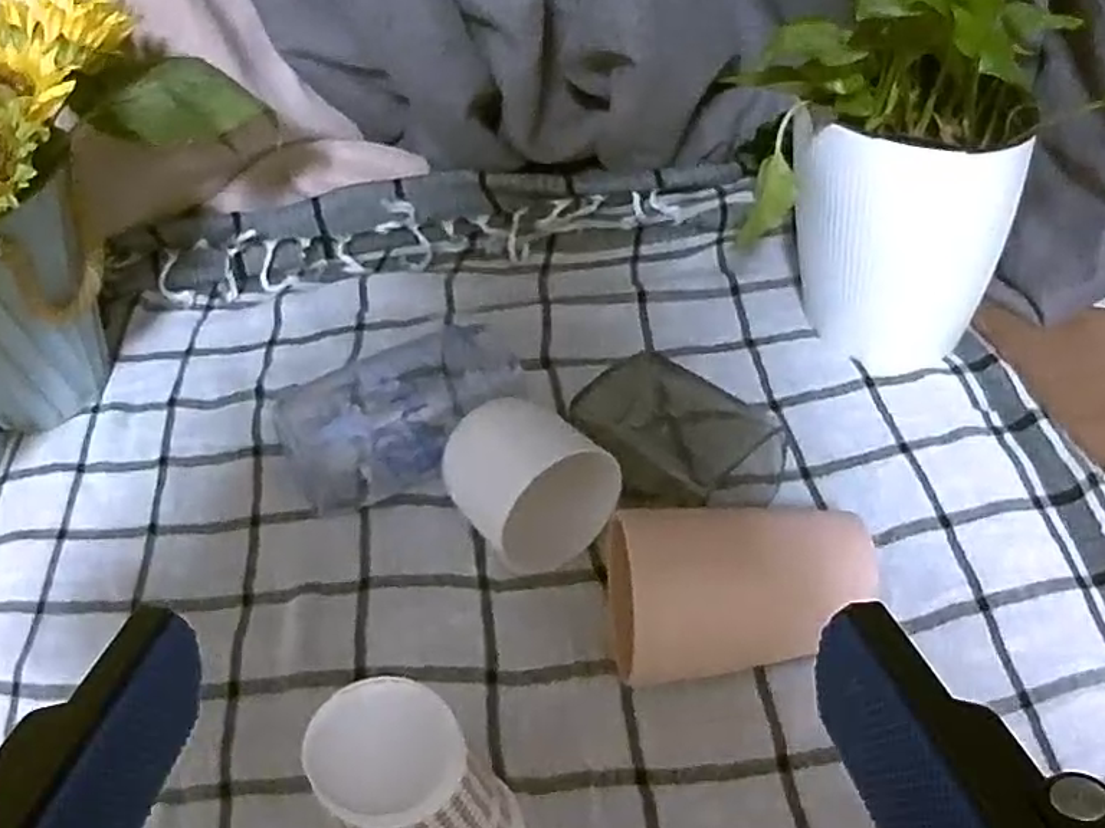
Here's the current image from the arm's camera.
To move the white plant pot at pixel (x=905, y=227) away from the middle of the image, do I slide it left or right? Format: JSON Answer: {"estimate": "right"}
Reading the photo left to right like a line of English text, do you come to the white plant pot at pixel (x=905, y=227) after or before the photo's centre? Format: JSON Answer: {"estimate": "after"}
